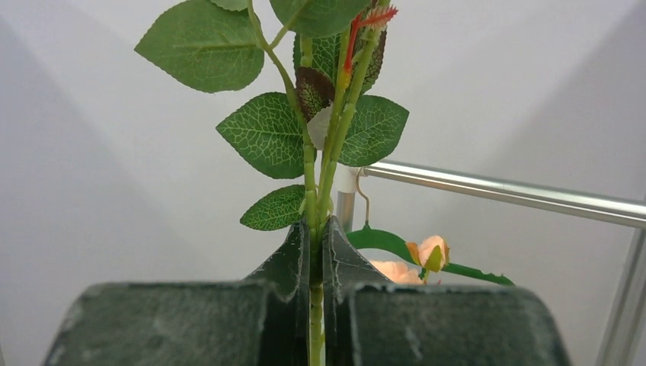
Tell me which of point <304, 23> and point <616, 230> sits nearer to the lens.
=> point <304, 23>
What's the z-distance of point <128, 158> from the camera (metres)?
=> approx. 0.576 m
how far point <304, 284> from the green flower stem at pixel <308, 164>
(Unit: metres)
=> approx. 0.055 m
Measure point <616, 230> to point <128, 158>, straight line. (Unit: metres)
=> approx. 0.819 m
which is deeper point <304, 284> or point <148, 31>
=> point <148, 31>
